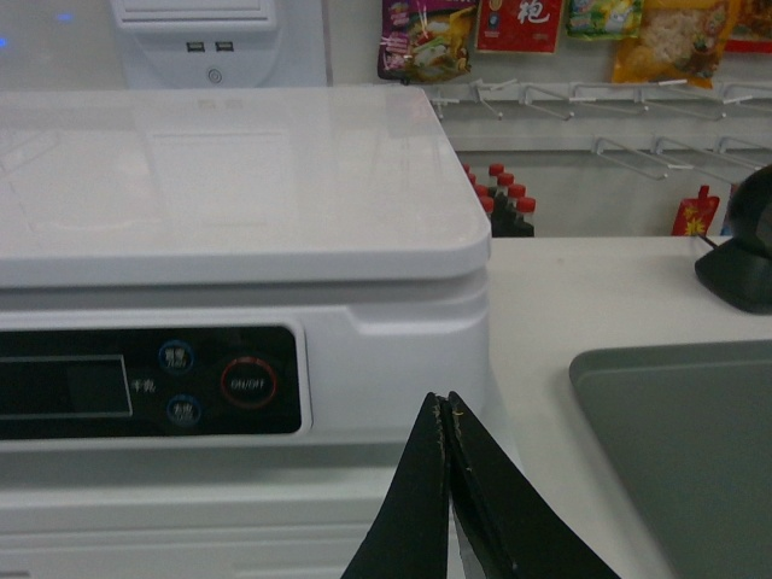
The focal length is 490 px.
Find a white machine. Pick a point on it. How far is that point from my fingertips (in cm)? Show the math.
Where the fingertips would meet: at (435, 406), depth ~ 10.0 cm
White machine: at (175, 42), depth ~ 44.3 cm
Ahead = object depth - fingertip depth = 44.3 - 10.0 = 34.3 cm
Right of the fingertips ~ -20.6 cm
Down from the fingertips ~ -25.4 cm
Straight-line distance = sqrt(ahead**2 + right**2 + down**2) = sqrt(34.3**2 + (-20.6)**2 + (-25.4)**2) = 47.4 cm
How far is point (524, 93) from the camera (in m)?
1.01
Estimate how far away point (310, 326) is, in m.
0.16
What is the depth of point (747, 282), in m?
0.47
